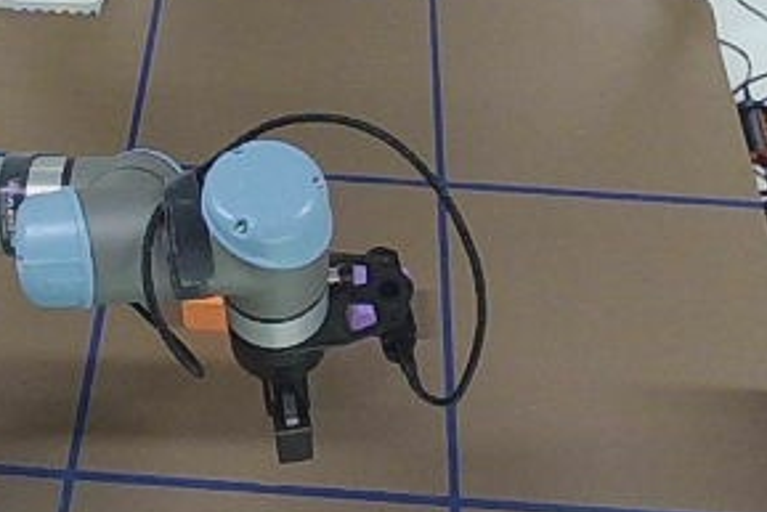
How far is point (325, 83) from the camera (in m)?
1.329
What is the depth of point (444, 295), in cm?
114.2
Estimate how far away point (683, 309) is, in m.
1.129
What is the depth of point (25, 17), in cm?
139.7
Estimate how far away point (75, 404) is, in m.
1.063
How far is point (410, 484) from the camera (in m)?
1.016
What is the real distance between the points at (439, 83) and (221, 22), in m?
0.320
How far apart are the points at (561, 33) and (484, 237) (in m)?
0.378
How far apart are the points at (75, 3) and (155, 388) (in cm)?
60.5
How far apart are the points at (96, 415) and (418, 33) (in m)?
0.700
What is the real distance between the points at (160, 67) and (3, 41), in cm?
22.7
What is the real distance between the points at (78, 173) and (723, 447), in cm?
75.3
